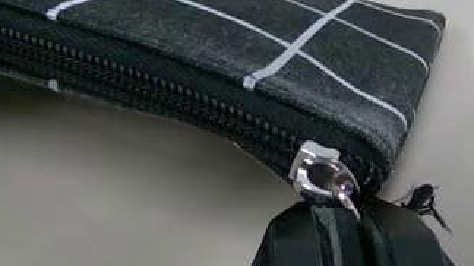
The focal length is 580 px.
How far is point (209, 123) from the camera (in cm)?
10.5
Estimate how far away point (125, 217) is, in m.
0.138
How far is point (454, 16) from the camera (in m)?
0.212
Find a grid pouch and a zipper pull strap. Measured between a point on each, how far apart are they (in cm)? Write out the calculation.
Grid pouch: at (271, 66), depth ≈ 10.9 cm
Zipper pull strap: at (321, 176), depth ≈ 9.2 cm
Gap in the image plane ≈ 2.2 cm
Depth gap = 10.9 − 9.2 = 1.7 cm
Total distance = √(gap in the image plane² + depth gap²) = √(2.2² + 1.7²) = 2.8 cm
